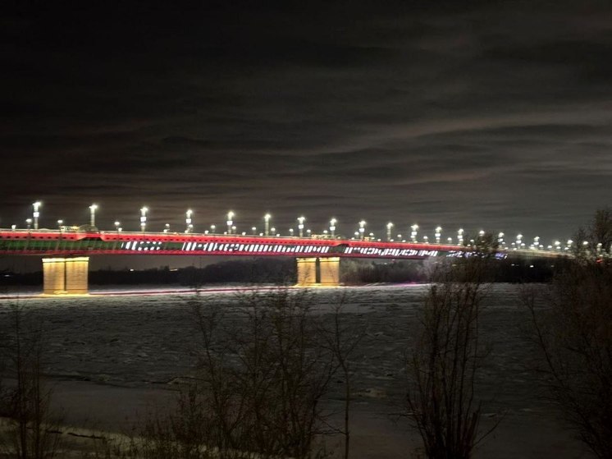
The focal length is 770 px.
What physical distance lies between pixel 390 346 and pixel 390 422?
14765 millimetres

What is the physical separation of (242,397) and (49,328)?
37760mm

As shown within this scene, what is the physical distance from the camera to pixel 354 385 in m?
26.7

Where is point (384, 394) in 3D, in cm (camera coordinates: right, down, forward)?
(258, 542, 2517)

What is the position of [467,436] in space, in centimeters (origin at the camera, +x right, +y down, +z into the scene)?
(348, 446, 1650)

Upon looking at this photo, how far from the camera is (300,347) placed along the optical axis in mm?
15211

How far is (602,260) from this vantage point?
91.8 ft

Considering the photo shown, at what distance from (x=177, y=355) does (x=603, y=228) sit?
18393 millimetres

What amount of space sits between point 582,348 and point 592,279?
3840 millimetres

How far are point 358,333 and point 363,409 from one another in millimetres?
17642

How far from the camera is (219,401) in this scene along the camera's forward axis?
15.0 metres

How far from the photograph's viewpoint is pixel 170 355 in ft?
111

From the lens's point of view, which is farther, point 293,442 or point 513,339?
point 513,339

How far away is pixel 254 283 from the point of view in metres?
18.1

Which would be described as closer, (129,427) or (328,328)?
(129,427)

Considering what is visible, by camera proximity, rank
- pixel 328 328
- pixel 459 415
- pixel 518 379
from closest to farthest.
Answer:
pixel 459 415 → pixel 518 379 → pixel 328 328

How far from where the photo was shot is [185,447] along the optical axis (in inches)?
506

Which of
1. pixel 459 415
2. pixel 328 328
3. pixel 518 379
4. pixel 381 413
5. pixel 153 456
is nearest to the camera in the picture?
pixel 153 456

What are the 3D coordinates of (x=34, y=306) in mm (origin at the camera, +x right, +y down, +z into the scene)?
(-25563, 7249, 71938)

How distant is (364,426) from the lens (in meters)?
20.9

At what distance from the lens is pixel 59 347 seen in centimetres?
3747

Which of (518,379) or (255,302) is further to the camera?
(518,379)

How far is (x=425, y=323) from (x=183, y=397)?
614 cm
